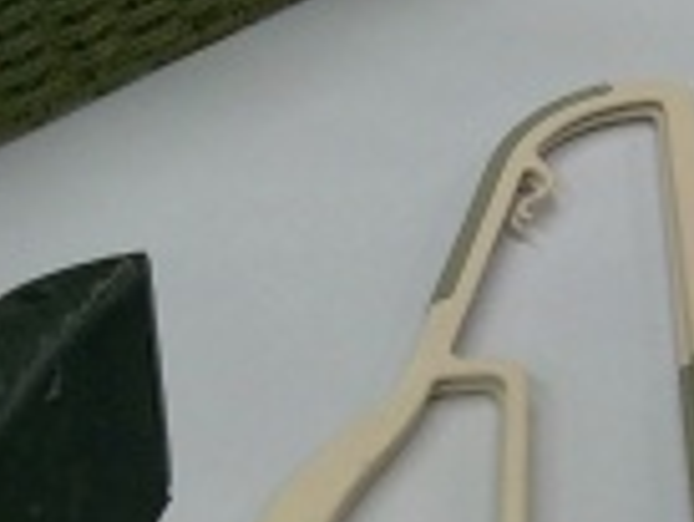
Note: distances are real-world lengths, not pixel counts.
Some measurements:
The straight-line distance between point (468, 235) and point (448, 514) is 10.4 centimeters.
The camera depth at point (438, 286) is 33.7 centimeters.
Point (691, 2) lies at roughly 44.3 centimeters from the camera.
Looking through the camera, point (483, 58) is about 43.8 centimeters away.
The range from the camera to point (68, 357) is 8.4 centimeters.
